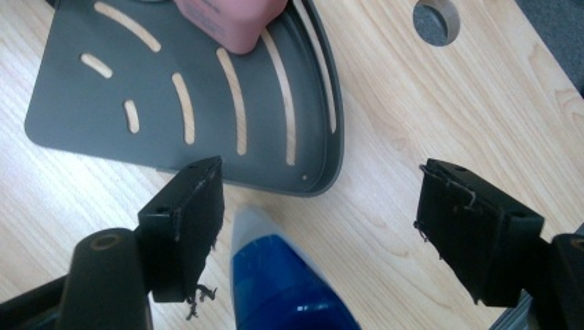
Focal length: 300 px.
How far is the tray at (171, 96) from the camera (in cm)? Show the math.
Physical size: about 22.0 cm
Edge pixels: (32, 98), (340, 98)
Apparent size = 340 - 32 = 308 px
Depth = focal length * physical size / apparent size = 300 * 22.0 / 308 = 21.4 cm
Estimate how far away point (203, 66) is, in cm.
23.6
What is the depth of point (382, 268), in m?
0.258
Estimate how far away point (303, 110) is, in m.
0.249
